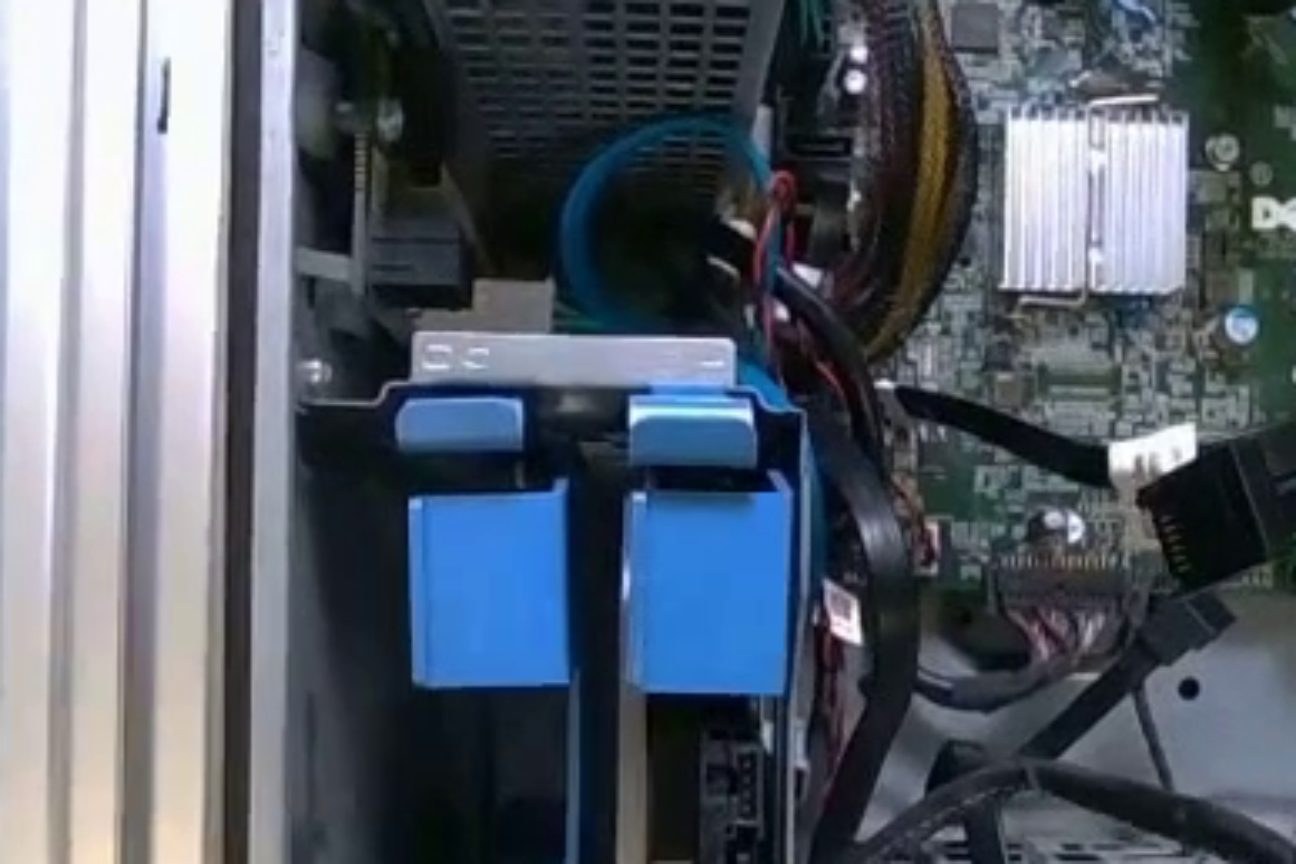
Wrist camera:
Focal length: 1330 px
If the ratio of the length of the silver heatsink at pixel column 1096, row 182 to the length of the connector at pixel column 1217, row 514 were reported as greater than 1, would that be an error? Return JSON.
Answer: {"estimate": "no"}
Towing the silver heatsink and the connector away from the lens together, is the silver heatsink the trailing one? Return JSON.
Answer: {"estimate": "no"}
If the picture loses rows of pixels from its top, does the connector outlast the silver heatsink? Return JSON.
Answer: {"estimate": "yes"}
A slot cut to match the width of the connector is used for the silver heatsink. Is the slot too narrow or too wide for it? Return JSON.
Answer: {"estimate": "too narrow"}
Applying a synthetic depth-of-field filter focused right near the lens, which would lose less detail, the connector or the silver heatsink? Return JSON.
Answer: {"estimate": "the connector"}
